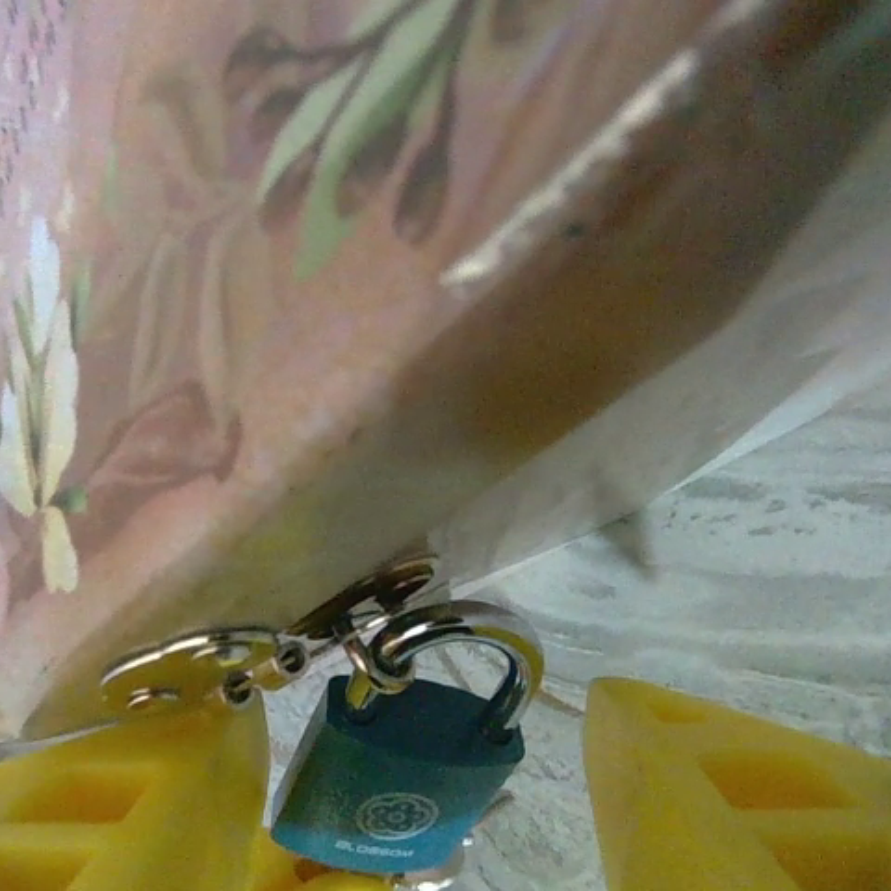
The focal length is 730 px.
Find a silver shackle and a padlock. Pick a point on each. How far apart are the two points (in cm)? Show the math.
Silver shackle: pixel (385, 669), depth ≈ 8.1 cm
Padlock: pixel (392, 774), depth ≈ 8.4 cm
Gap across the image ≈ 1.3 cm
Depth gap = 8.4 − 8.1 = 0.3 cm
Total distance = √(gap across the image² + depth gap²) = √(1.3² + 0.3²) = 1.3 cm
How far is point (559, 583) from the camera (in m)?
0.13
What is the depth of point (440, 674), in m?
0.15
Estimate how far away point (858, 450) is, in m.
0.09
